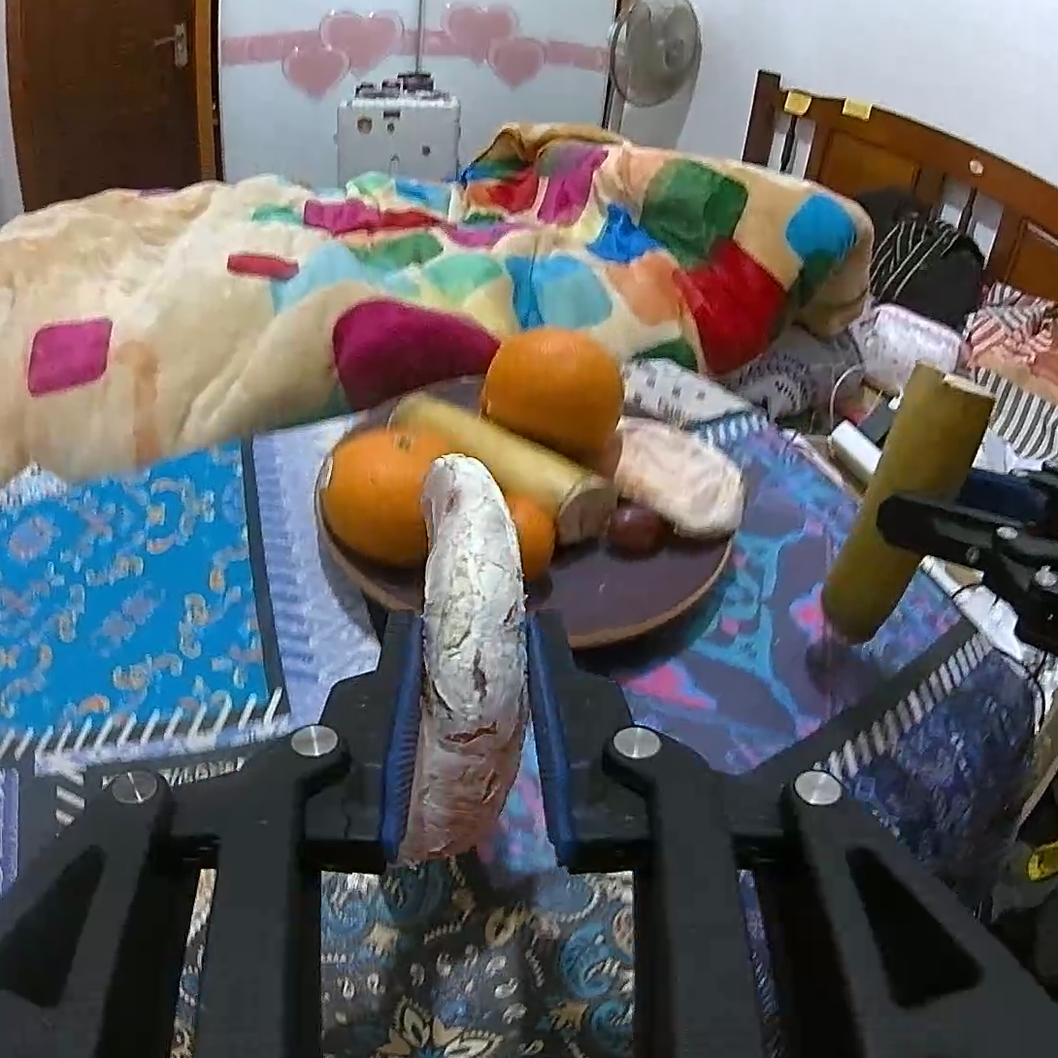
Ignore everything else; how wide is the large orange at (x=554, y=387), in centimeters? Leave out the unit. 6.5
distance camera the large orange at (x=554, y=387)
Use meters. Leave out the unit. 0.260
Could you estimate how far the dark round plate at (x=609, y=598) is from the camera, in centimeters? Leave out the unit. 23.7
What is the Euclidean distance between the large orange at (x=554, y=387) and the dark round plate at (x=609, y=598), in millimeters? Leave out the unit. 94
